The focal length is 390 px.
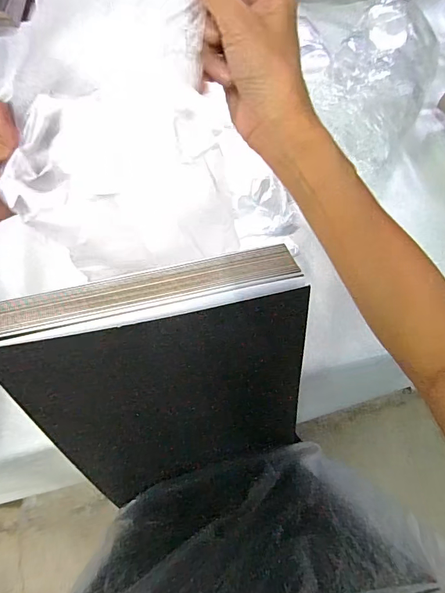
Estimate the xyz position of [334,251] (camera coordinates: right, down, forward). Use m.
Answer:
(0.090, -0.034, 0.298)

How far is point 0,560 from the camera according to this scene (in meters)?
1.115

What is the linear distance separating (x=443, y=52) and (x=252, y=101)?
0.848 metres

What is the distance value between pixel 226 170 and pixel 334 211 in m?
0.369

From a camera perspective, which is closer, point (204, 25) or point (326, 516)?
point (204, 25)

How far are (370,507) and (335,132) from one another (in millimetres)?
586

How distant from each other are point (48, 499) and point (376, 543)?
1206mm

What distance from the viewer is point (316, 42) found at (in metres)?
0.789

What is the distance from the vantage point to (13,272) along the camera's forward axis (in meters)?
0.599

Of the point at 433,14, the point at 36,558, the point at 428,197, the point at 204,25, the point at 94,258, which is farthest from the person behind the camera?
the point at 36,558

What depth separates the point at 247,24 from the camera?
0.784 ft

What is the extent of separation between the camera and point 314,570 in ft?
0.864

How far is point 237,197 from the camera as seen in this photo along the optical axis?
61.0 cm

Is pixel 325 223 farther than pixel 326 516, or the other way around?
pixel 326 516

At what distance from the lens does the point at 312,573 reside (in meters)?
0.261

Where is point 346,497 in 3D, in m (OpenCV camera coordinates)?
(0.123, 0.194, 0.353)

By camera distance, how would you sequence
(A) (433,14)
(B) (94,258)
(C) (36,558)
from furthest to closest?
(C) (36,558)
(A) (433,14)
(B) (94,258)

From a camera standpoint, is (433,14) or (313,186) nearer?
(313,186)

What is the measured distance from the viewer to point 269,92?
0.814 ft

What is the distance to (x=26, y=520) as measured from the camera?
114.4 cm

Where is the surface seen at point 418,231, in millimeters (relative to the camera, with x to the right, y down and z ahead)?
(323, -103, 608)

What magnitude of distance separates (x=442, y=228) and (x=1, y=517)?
1.340 metres

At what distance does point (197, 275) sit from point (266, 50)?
16.5 centimetres
